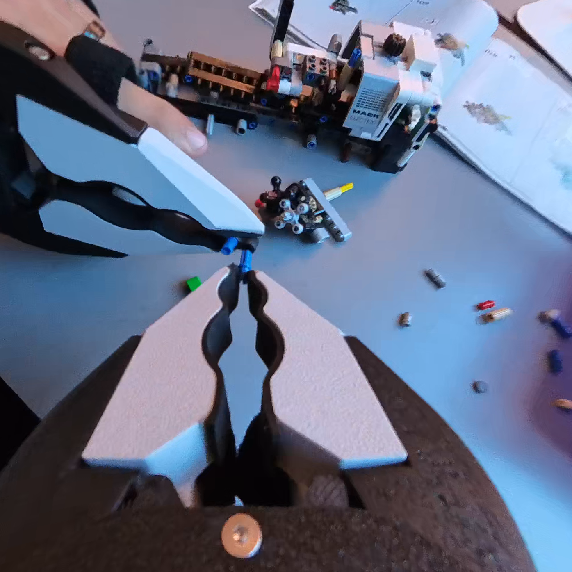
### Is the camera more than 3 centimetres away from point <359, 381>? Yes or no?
yes

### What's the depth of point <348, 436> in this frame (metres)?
0.068 metres

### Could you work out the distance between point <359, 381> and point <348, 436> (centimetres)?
1.7 centimetres

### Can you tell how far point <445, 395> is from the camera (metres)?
0.226 metres

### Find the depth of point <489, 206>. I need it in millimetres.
307 millimetres

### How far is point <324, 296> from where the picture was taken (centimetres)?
22.9 centimetres

